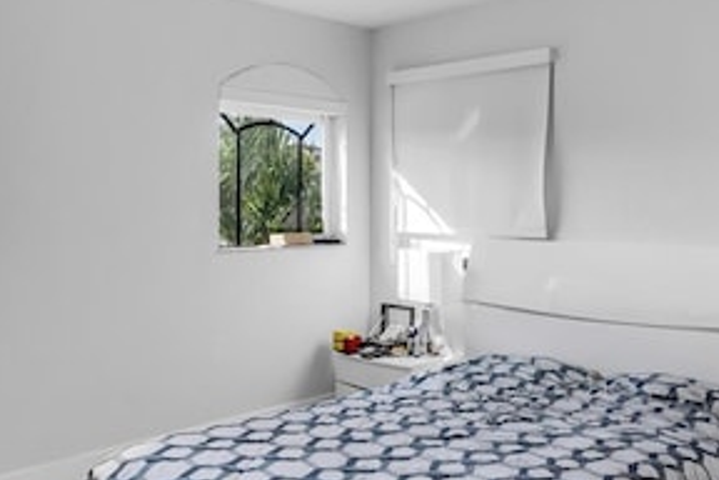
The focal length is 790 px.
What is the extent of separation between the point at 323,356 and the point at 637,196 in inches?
84.7

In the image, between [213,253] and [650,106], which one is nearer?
[650,106]

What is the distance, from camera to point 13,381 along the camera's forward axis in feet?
12.1

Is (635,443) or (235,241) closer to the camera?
(635,443)

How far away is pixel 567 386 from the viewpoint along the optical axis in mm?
3390

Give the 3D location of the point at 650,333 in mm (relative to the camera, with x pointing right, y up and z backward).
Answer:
(1315, -421, -3448)

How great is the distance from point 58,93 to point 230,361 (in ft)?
5.35

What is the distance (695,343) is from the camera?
3295mm

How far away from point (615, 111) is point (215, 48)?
2.12 meters

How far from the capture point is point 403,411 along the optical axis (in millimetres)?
3150

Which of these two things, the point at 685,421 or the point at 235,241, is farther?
the point at 235,241

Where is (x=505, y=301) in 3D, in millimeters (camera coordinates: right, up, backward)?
(778, -319, -4109)

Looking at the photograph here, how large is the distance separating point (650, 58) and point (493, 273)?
1.37m

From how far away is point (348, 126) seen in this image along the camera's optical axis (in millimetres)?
4931

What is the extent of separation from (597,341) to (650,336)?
27 cm

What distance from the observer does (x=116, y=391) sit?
4.00 metres

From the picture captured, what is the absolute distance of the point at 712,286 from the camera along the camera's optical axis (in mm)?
3273

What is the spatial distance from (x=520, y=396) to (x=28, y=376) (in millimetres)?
2176

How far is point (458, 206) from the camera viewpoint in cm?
449

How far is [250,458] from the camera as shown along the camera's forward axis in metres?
2.64

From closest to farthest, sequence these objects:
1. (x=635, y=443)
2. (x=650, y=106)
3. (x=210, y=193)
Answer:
(x=635, y=443) → (x=650, y=106) → (x=210, y=193)

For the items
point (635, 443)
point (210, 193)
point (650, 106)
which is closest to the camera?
point (635, 443)

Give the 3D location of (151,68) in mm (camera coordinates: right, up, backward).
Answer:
(-1024, 860, -4038)
